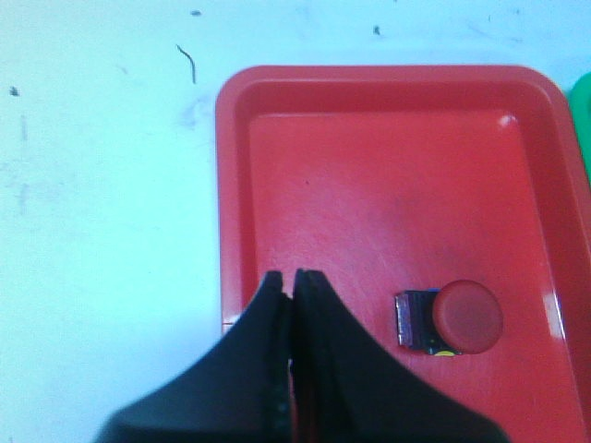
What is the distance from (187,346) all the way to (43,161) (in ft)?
0.54

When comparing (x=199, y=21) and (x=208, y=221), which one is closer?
(x=208, y=221)

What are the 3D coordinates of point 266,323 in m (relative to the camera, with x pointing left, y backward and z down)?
(0.006, -0.093, 0.025)

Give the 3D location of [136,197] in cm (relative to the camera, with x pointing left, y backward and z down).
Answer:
(11.2, -31.8, -0.2)

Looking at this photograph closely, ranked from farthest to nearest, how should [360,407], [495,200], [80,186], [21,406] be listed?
[495,200], [80,186], [21,406], [360,407]

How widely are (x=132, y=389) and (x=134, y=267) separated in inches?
2.97

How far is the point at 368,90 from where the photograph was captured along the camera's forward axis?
0.34 m

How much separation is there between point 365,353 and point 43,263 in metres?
0.28

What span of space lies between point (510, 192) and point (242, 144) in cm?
20.8

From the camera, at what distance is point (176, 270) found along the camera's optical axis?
12.03 inches

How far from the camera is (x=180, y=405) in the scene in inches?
2.50

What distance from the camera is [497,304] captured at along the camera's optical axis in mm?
246

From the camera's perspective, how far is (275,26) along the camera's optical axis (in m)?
0.37

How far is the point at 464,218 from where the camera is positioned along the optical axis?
0.34 metres

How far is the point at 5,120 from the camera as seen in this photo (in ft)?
1.06

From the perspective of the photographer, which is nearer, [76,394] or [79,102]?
[76,394]

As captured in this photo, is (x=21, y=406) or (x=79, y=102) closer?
(x=21, y=406)

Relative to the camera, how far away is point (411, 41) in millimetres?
382

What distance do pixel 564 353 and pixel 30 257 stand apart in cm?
36.7

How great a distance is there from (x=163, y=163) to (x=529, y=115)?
0.926 ft

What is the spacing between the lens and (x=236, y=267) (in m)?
0.28

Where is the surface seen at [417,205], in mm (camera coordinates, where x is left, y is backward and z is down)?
(-91, -339, 3)

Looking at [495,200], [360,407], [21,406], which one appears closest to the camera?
[360,407]
